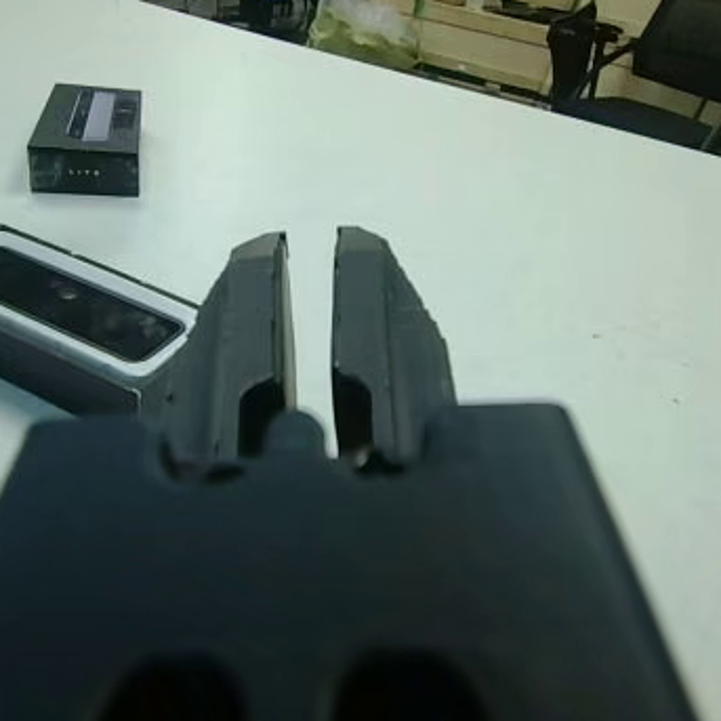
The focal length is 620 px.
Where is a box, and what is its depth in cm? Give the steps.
Pixel: (87, 137)
Edges: (33, 137), (140, 142)
Size in pixels = √((140 - 33)² + (142 - 137)²) = 107 px
Real size ≈ 5.3 cm
Distance = focal length × real size / size in pixels = 620 × 5.3 / 107 = 30.7 cm
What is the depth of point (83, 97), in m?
0.38
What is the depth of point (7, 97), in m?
0.43
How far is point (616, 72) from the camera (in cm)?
230.3
